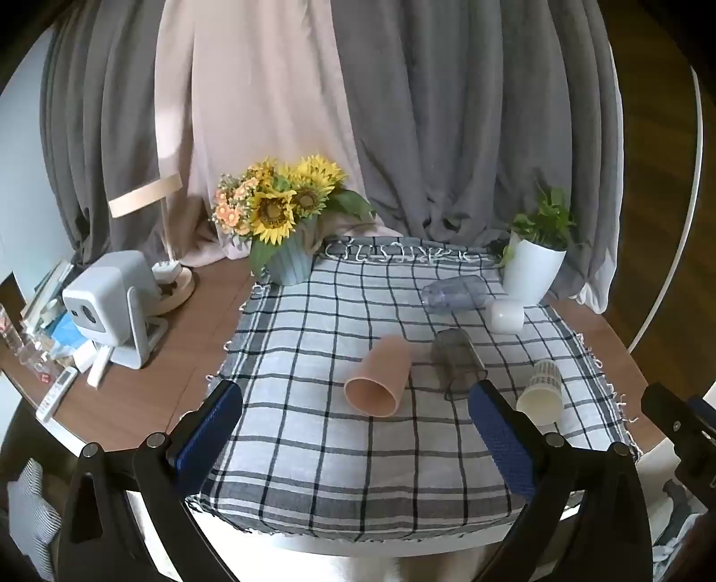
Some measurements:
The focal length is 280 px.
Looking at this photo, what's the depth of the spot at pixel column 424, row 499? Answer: About 25.6 cm
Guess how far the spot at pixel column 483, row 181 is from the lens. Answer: About 52.9 cm
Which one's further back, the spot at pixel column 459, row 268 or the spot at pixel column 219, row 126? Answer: The spot at pixel column 459, row 268
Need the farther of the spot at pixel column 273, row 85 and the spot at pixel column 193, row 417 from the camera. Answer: The spot at pixel column 273, row 85
